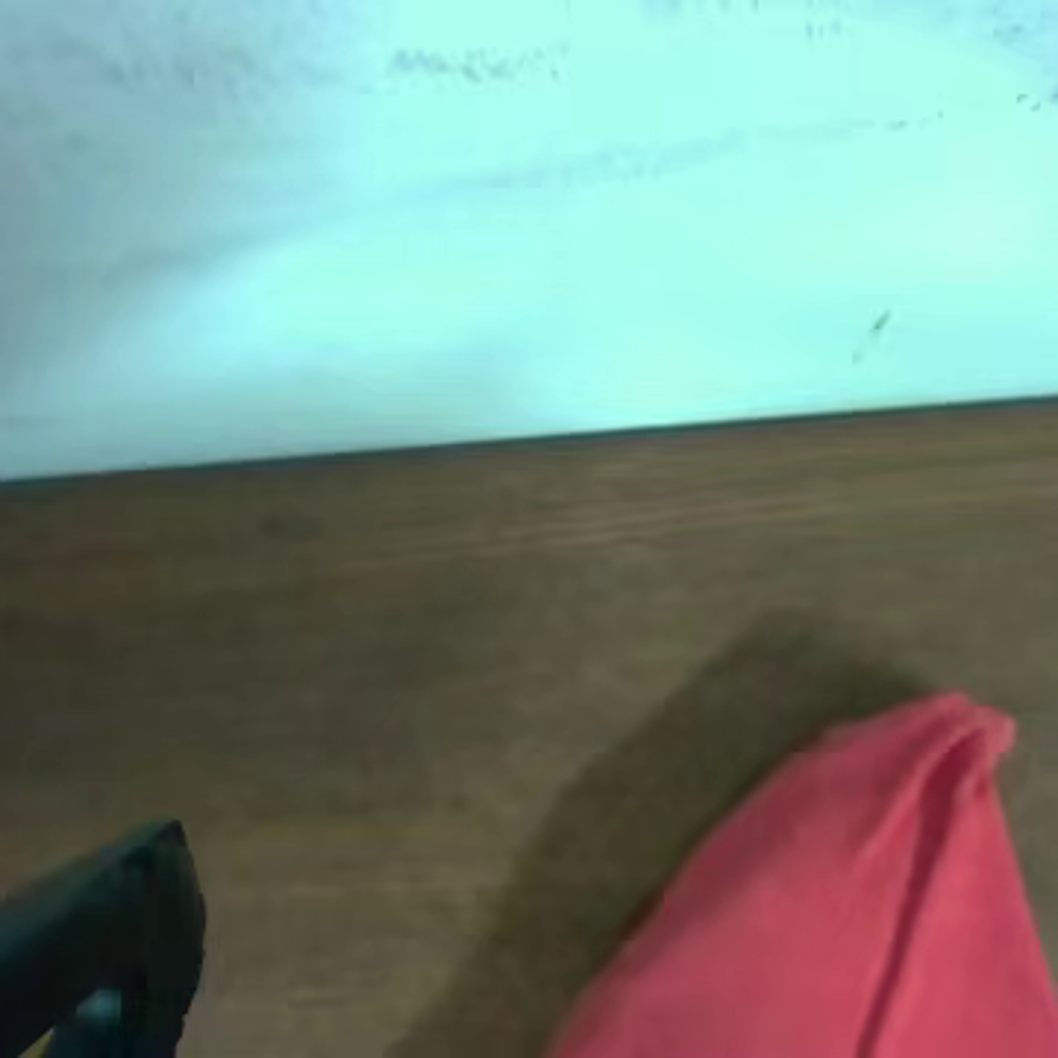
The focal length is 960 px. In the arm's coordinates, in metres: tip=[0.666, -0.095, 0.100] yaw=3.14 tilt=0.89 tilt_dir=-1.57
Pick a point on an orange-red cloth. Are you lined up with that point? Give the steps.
Orange-red cloth: at (836, 938)
Where the gripper would land if lowered straight down: (665, 915)
Gap right in the picture ≈ 0.032 m
Gap up in the picture ≈ -0.005 m
Picture right, in the arm's axes = (cos(yaw), sin(yaw)) = (cos(3.14), sin(3.14)) = (-1.000, 0.002)
Picture up, in the arm's axes = (-sin(yaw), cos(yaw)) = (-0.002, -1.000)
Move = gap right · picture right + gap up · picture up = 0.032 · (-1.000, 0.002) + (-0.005) · (-0.002, -1.000) = (-0.032, 0.005) m
Goal = tip + move = (0.666, -0.095) + (-0.032, 0.005) = (0.634, -0.090) m
Length of the move = √((-0.032)² + 0.005²) = 0.032 m
Lined up (within 0.02 m)? 0.032 ≥ 0.02, so no
